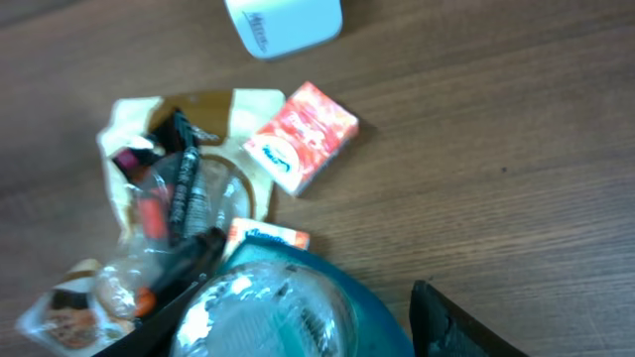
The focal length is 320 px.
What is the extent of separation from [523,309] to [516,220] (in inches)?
2.19

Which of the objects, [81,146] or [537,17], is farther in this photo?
[81,146]

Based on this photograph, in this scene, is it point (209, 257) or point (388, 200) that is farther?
point (388, 200)

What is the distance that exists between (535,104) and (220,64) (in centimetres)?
27.3

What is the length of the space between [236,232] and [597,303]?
0.728 feet

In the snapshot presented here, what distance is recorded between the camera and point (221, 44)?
0.324 meters

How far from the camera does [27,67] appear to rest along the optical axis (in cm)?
37.8

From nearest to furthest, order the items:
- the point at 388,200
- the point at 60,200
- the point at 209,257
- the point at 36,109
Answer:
1. the point at 209,257
2. the point at 388,200
3. the point at 60,200
4. the point at 36,109

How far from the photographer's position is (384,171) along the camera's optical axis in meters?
0.244

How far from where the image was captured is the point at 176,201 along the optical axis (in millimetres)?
212

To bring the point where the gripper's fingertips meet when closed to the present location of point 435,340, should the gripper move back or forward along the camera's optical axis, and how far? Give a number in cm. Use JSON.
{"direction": "back", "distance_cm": 1.9}

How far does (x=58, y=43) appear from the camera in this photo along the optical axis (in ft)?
1.252

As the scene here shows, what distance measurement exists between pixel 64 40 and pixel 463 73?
443 millimetres

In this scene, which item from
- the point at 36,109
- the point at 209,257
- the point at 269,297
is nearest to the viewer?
the point at 269,297

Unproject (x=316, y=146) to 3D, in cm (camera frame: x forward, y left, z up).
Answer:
(23.3, -0.1, 2.3)

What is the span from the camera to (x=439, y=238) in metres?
0.220

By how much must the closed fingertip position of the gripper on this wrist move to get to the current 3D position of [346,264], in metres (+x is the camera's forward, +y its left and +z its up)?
(0.132, -0.023, -0.026)

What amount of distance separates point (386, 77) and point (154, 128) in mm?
189

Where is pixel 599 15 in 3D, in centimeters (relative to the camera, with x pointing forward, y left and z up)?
(24.9, -22.3, 12.7)

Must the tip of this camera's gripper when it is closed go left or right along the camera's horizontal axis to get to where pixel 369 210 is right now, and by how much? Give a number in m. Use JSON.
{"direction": "right", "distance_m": 0.041}

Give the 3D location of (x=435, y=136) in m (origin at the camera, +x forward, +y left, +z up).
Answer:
(0.244, -0.092, 0.031)

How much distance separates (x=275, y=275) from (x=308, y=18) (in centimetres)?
26.0

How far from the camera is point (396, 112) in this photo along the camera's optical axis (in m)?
0.258

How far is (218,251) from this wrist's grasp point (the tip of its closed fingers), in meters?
0.125

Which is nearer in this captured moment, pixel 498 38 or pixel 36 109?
pixel 498 38

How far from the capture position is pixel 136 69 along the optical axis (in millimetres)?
338

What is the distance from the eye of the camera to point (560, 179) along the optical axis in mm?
216
